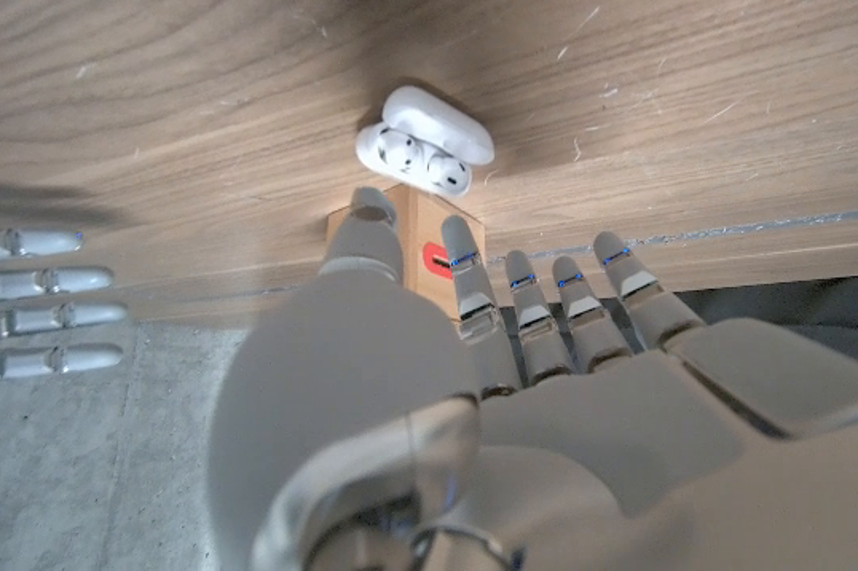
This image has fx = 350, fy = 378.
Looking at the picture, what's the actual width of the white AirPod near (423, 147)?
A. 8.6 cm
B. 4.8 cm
B. 4.8 cm
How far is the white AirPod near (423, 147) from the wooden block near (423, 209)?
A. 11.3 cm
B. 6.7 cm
B. 6.7 cm
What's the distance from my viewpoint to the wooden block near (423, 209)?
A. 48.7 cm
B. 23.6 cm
B. 23.6 cm
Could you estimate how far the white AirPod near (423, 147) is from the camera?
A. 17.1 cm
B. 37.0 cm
A. 17.1 cm
